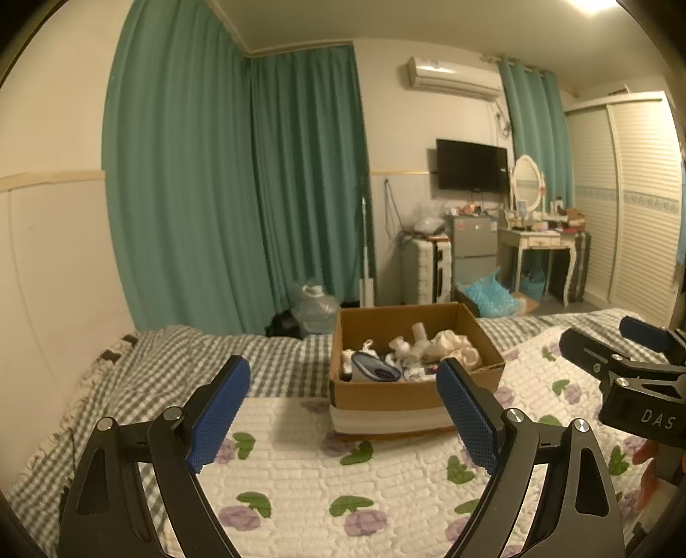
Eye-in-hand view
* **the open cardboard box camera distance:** 24 centimetres
